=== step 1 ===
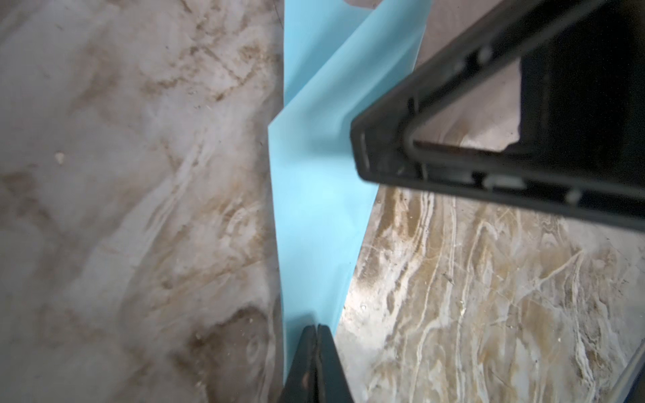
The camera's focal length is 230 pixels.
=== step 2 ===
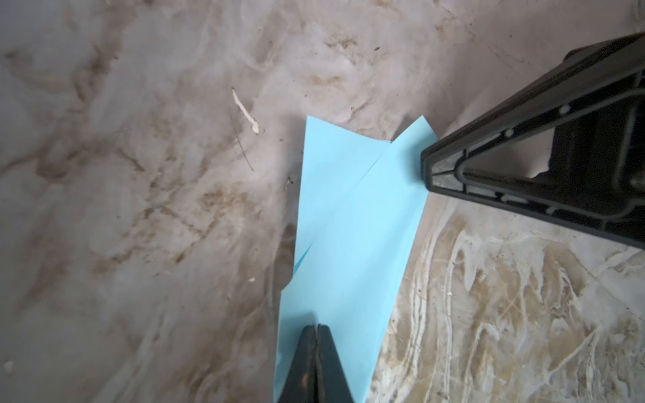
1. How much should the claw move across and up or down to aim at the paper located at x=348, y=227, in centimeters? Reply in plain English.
The offset is 1.5 cm to the right and 3.5 cm up.
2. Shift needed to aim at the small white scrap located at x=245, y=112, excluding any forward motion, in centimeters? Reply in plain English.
Shift it 2.9 cm to the left and 8.0 cm up.
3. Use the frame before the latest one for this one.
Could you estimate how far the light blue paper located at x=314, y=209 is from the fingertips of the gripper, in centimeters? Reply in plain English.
My estimate: 5.2 cm.
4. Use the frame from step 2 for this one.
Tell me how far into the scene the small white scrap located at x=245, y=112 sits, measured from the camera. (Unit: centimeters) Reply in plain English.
The depth is 9.5 cm.
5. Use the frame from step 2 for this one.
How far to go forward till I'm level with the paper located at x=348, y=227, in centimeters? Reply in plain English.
Roughly 2.9 cm ahead of the tips.
